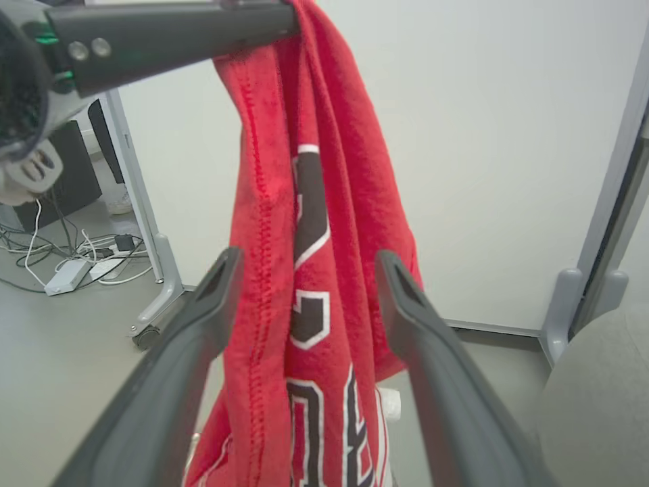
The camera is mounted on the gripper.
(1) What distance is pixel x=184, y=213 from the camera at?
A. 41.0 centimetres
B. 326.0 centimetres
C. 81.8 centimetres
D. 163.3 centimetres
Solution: C
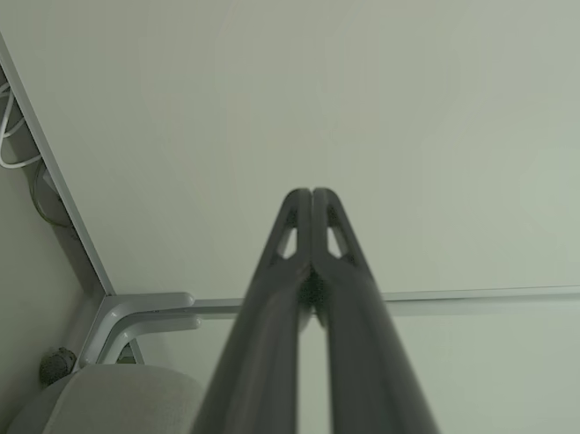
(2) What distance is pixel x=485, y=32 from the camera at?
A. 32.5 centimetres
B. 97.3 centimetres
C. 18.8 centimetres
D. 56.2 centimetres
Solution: D
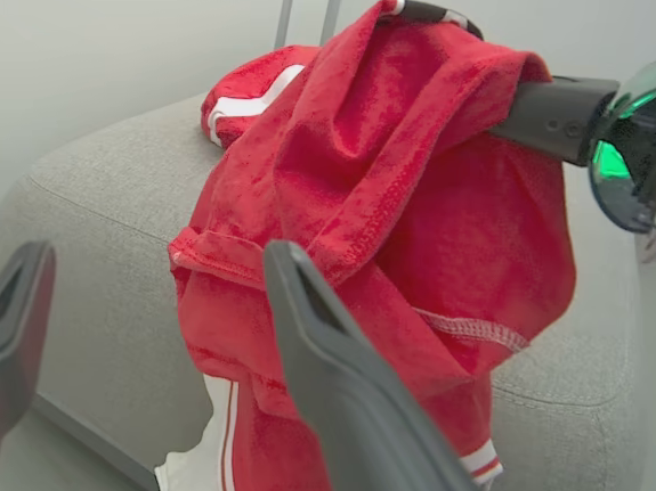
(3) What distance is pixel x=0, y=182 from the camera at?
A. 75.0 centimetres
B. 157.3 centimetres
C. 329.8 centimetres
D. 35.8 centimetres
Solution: A
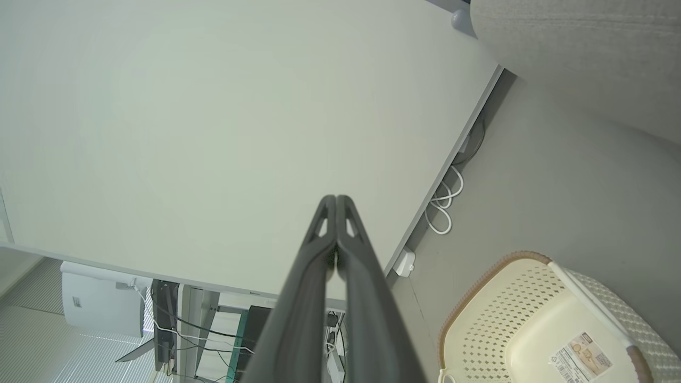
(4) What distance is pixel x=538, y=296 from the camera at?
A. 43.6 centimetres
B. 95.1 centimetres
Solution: A
